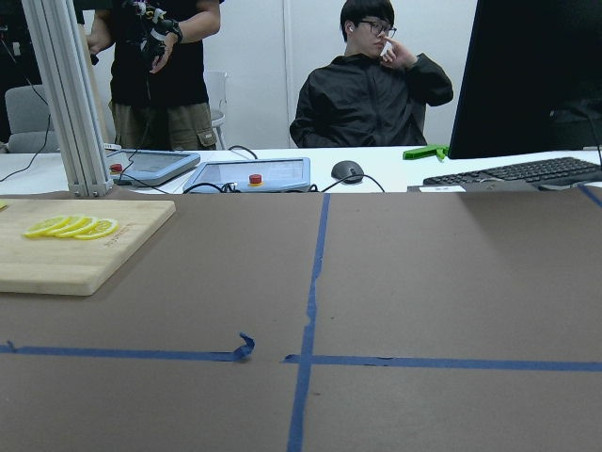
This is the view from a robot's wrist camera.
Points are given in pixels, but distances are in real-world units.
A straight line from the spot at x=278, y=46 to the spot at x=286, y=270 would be 2212mm long.
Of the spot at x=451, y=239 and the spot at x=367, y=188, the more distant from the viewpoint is the spot at x=367, y=188.
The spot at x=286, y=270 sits 500mm from the camera.
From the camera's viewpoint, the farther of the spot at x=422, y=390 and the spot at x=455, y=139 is the spot at x=455, y=139.
